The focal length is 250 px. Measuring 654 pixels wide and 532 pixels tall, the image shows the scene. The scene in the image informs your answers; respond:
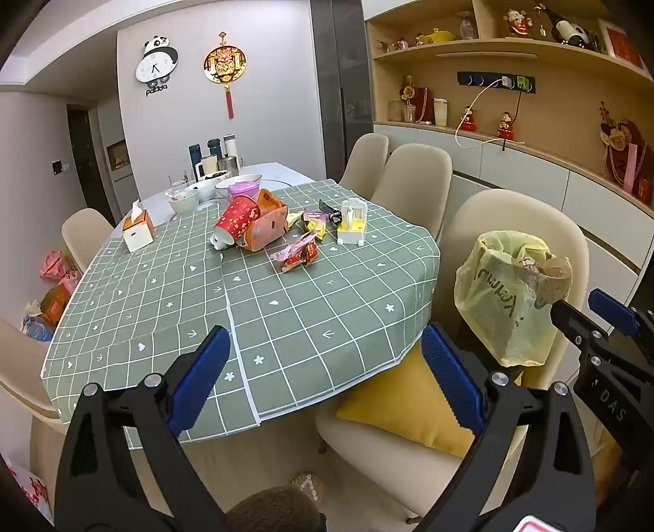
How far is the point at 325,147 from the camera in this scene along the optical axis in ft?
7.287

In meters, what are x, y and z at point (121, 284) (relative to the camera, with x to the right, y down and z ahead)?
(-0.486, 0.055, 0.453)

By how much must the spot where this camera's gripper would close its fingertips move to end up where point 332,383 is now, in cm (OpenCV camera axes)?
(0.9, 11.2, 14.7)

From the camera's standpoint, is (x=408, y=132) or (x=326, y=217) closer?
(x=326, y=217)

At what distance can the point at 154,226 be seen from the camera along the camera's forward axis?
74.1 centimetres

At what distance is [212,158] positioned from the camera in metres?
1.129

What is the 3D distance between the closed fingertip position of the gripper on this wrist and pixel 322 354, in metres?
0.188

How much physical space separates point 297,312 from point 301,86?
89.41 inches

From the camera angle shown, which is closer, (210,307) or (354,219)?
(210,307)

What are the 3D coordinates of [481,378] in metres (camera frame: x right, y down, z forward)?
(0.053, 0.040, 0.066)

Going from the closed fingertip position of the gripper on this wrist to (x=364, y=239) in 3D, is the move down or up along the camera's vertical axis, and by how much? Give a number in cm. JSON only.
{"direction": "up", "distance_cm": 8.0}

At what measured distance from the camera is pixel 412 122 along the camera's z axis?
52.29 inches

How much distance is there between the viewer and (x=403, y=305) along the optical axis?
1.199 ft

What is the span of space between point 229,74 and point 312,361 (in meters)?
2.274

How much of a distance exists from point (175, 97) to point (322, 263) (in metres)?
2.105

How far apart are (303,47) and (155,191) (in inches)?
73.80

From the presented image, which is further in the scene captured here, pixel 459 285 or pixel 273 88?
pixel 273 88

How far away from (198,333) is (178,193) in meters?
0.687

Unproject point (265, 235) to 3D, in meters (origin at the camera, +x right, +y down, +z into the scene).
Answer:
(-0.115, -0.050, 0.473)

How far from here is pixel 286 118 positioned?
2.006 m

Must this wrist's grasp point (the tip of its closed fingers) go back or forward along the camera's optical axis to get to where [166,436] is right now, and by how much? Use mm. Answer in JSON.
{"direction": "back", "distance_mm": 88}

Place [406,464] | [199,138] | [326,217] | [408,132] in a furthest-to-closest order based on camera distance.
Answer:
[199,138] → [408,132] → [326,217] → [406,464]

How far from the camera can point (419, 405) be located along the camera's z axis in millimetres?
415

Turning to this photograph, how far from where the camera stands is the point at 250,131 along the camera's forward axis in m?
1.939

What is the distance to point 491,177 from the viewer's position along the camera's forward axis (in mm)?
853

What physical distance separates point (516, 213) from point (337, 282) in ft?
1.445

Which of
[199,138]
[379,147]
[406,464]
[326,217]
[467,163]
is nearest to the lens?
[406,464]
